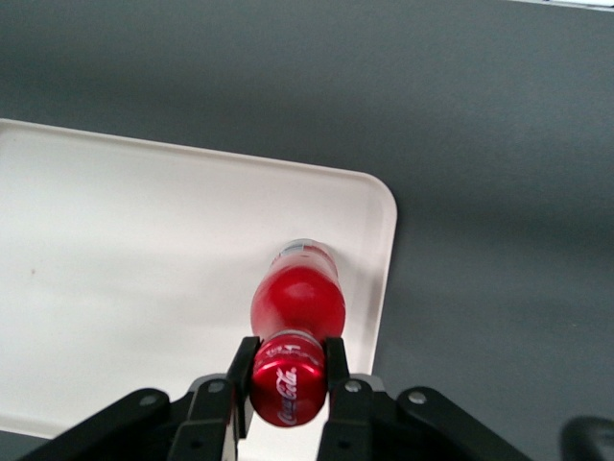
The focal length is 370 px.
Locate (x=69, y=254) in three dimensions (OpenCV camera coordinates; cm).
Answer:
(-21.6, 2.1, 32.7)

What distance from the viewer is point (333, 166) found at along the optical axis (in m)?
0.32

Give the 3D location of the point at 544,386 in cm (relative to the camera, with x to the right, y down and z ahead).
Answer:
(20.0, 13.4, 31.4)

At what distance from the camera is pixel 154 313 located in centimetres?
32.4

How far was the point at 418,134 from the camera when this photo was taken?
31.8 cm

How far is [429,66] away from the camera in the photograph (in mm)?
317

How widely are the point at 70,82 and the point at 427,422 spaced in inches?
15.13

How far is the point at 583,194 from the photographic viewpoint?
31.3 centimetres

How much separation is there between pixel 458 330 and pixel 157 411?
0.28m

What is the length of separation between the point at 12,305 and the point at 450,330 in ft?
1.27

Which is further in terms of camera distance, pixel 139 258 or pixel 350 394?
pixel 139 258

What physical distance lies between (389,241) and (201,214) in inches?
6.43

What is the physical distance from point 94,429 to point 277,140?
0.27 m

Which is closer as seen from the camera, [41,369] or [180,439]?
[180,439]

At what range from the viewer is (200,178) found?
0.32 metres

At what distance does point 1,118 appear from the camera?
32.9 centimetres

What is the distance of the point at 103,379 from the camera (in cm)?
32.6

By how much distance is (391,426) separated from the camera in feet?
0.32

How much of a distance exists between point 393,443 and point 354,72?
0.29 meters

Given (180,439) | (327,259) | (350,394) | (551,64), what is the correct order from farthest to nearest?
(551,64) → (327,259) → (350,394) → (180,439)

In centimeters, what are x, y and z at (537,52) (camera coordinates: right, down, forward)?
(19.4, -15.3, 31.4)

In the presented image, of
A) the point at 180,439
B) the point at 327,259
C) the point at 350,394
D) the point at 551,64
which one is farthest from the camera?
the point at 551,64

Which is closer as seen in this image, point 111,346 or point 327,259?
point 327,259
